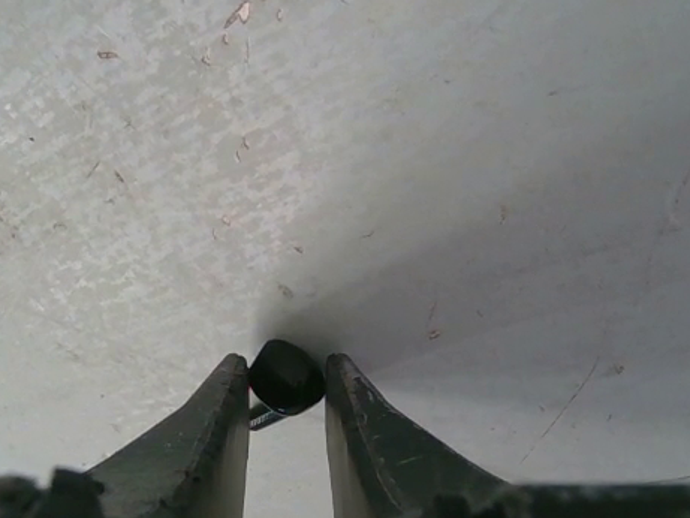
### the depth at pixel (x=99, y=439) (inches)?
7.3 inches

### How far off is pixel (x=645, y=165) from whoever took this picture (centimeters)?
11.3 centimeters

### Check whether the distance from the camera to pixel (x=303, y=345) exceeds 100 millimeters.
yes

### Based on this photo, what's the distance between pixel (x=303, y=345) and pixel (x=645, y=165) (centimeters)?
7.8 centimeters

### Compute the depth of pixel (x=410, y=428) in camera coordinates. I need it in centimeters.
9.7 centimeters

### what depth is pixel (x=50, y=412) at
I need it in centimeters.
18.3 centimeters

